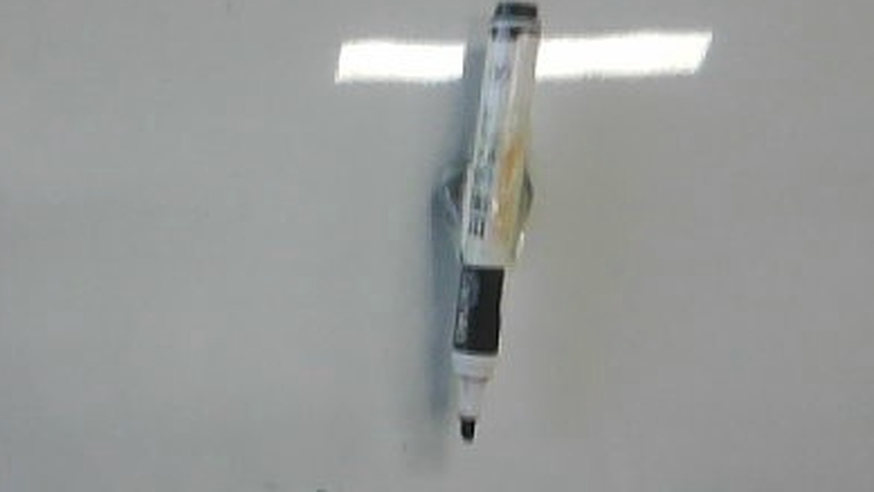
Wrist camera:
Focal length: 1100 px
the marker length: 132 mm
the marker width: 19 mm
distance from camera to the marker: 338 mm
